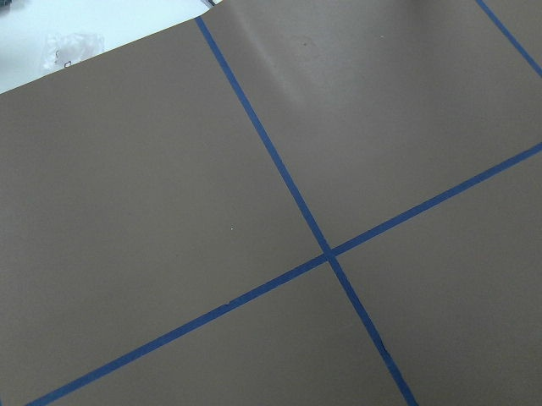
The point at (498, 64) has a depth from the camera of 56 cm.
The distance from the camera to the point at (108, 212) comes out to 49 cm.
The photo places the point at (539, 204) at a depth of 50 cm.
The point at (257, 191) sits 50 cm from the camera.
